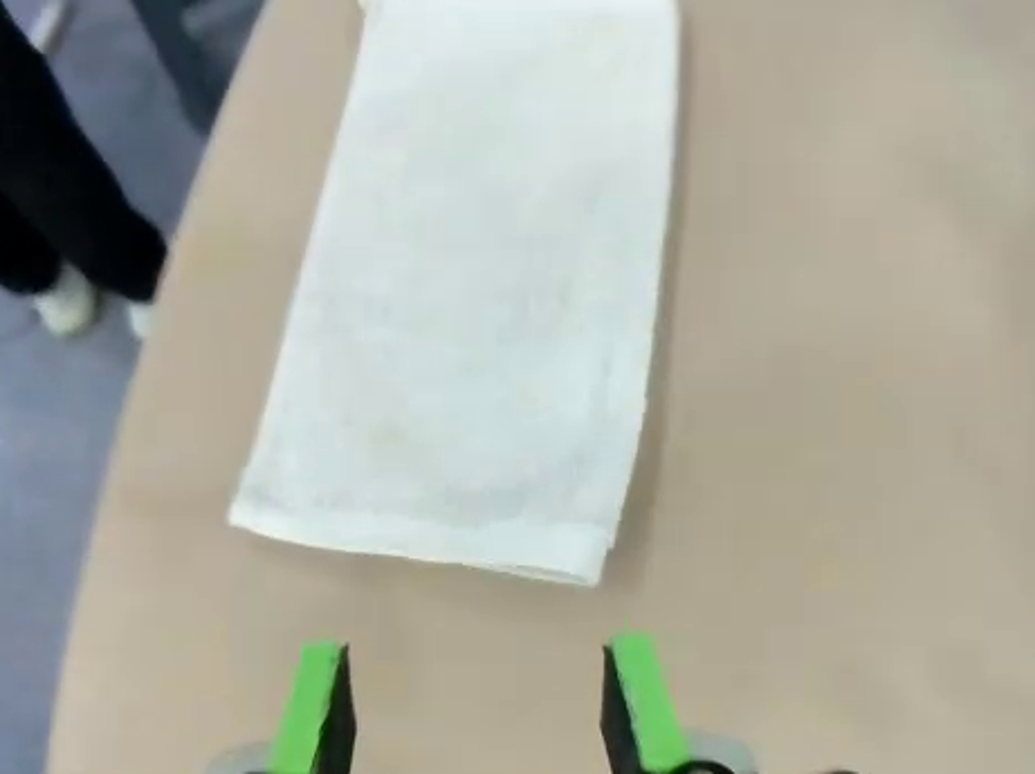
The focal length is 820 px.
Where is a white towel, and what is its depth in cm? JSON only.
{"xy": [452, 416], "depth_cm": 39.3}
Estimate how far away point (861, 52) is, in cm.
41.1
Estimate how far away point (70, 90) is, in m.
1.649
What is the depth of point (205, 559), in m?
0.395
